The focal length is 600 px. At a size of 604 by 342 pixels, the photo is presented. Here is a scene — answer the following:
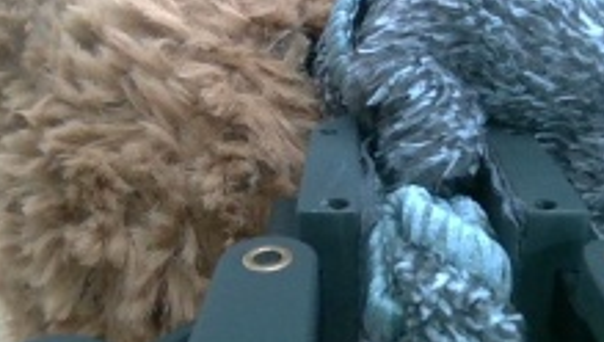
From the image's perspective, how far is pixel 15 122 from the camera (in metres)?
0.11

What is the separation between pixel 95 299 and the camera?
0.12m

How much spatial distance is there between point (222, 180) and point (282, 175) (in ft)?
0.04

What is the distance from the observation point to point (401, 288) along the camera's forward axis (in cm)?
7.8

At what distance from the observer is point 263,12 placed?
11.5 centimetres

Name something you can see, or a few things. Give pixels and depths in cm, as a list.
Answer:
- grey knitted cloth (564, 84): 9.6 cm

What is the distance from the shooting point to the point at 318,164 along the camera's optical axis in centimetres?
9.2

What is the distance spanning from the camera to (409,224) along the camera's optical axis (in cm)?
8.3

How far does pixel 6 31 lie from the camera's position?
11.2 centimetres

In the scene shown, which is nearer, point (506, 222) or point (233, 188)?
point (506, 222)

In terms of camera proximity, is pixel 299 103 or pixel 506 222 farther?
pixel 299 103

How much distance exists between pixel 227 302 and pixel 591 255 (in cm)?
4.5

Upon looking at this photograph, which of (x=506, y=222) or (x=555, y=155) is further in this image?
(x=555, y=155)

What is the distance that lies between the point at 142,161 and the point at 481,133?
0.06 m

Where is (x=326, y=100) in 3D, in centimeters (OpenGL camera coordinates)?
(0.5, 1.3, -10.9)

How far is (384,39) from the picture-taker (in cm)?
9.8

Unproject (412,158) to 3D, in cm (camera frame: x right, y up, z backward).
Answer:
(1.7, 0.2, -9.2)

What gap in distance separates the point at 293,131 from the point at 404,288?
42mm
